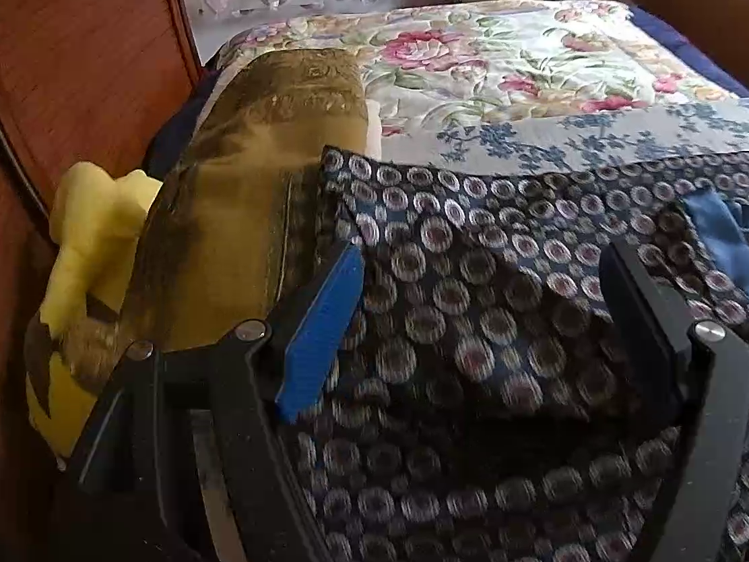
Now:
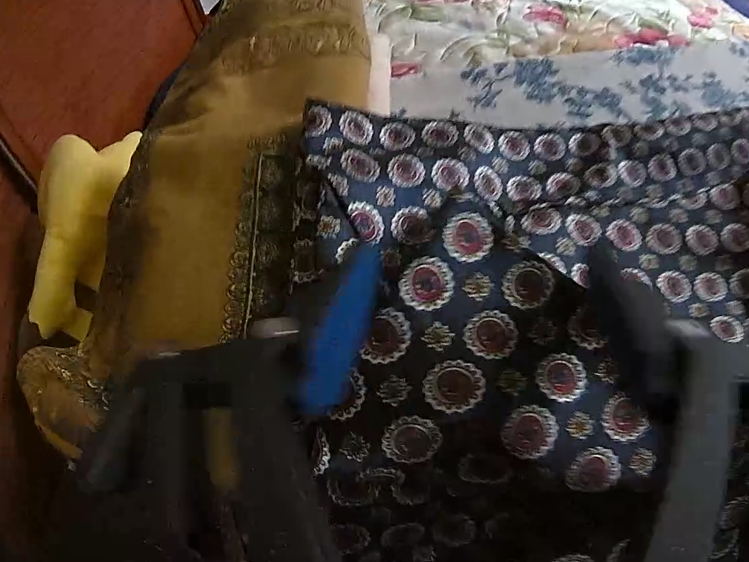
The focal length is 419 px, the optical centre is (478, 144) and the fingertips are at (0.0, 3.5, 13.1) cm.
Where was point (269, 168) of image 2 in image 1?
[296, 191]
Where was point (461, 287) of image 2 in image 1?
[431, 266]
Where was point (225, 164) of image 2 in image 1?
[262, 186]
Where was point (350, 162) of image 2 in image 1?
[357, 189]
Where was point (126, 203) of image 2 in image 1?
[173, 212]
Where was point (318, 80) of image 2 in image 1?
[327, 133]
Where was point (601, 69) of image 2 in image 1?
[551, 131]
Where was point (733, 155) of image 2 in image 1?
[655, 194]
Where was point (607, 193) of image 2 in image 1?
[546, 222]
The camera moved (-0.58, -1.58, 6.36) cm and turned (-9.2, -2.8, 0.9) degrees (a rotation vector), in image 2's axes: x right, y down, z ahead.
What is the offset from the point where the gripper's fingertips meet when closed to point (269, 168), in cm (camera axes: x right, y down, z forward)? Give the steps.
In image 1: (296, 191)
Lens distortion: noticeable, but triangulation still works here
Without the rotation = (296, 191) rotated by (9.2, 2.8, -0.9) degrees = (321, 126)
Shift in x = 321 - 269 = 52 px
Pixels from centre = 321 - 478 = -157 px
Depth = (focal length × move right - pixels from centre × move ahead) / shift = (419 × (-0.58) - (-157) × 6.36) / 52 = (-243.02 - (-998.52)) / 52 = 755.5 / 52 = 14.5 cm
Right of the camera ≈ -8.0 cm
Down from the camera ≈ 0.9 cm
Offset = (right, down, depth) - fingertips = (-8.0, 0.9, 14.5) - (0.0, 3.5, 13.1) = (-8.0, -2.6, 1.4) cm
Between the fingers? no
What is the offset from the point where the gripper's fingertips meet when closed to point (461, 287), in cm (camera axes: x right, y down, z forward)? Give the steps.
In image 1: (431, 266)
Lens distortion: small
Without the rotation = (431, 266) rotated by (9.2, 2.8, -0.9) degrees = (454, 196)
Shift in y = 196 - 287 = -91 px
Pixels from centre = 196 - 144 = 52 px
Depth = (focal length × move down - pixels from centre × move ahead) / shift = (419 × (-1.58) - 52 × 6.36) / (-91) = (-662.02 - 330.72) / (-91) = -992.74 / (-91) = 10.9 cm
Right of the camera ≈ -0.5 cm
Down from the camera ≈ 3.9 cm
Offset = (right, down, depth) - fingertips = (-0.5, 3.9, 10.9) - (0.0, 3.5, 13.1) = (-0.5, 0.4, -2.2) cm
Between the fingers? yes
